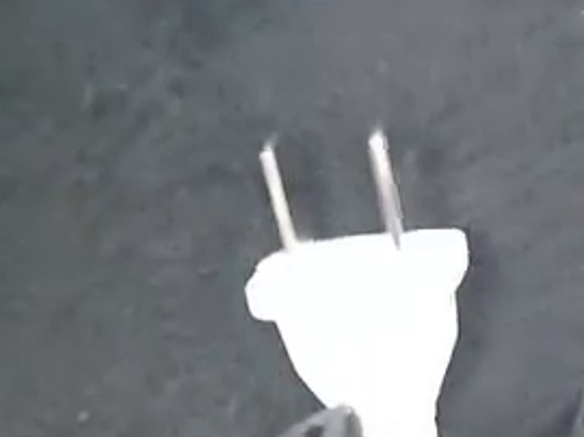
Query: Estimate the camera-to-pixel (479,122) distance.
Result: Maybe 11.4cm.
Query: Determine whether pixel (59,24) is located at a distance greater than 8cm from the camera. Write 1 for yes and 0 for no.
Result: 1
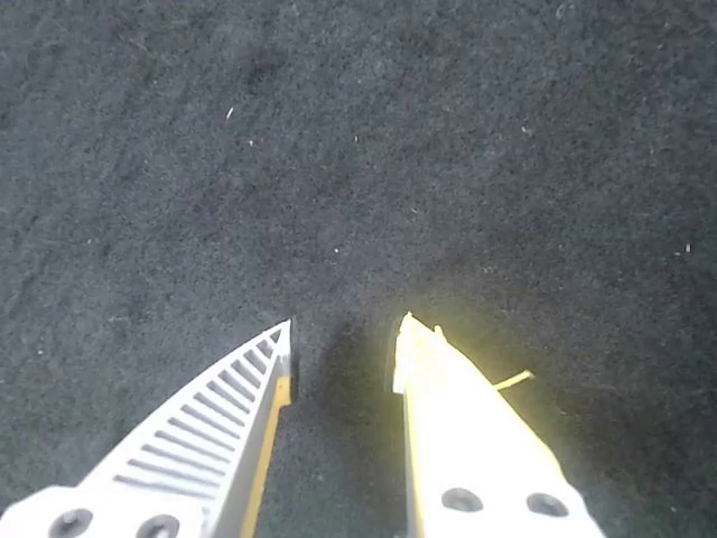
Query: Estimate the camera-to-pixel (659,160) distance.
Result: Maybe 12.8cm.
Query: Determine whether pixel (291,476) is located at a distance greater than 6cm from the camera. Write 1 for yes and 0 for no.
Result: 1
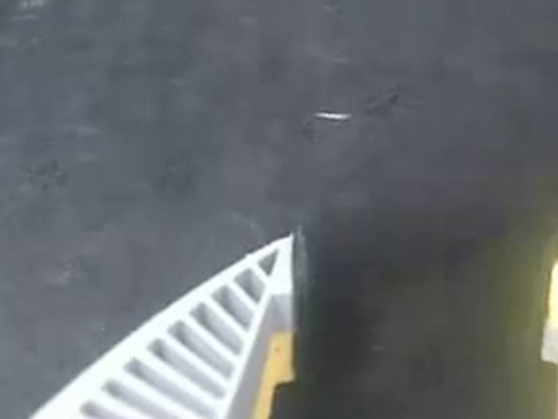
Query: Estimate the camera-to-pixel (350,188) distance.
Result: Maybe 13.0cm.
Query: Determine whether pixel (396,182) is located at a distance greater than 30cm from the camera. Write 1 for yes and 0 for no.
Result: 0
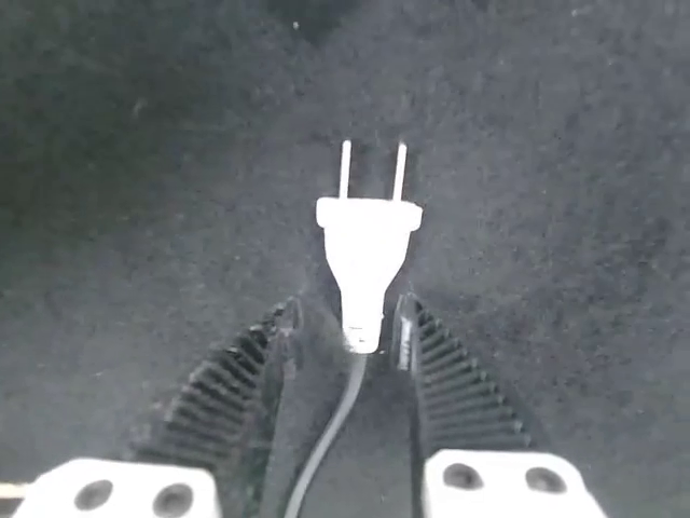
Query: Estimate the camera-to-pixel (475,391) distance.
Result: Maybe 9.5cm.
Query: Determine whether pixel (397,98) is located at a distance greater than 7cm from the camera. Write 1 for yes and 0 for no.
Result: 1
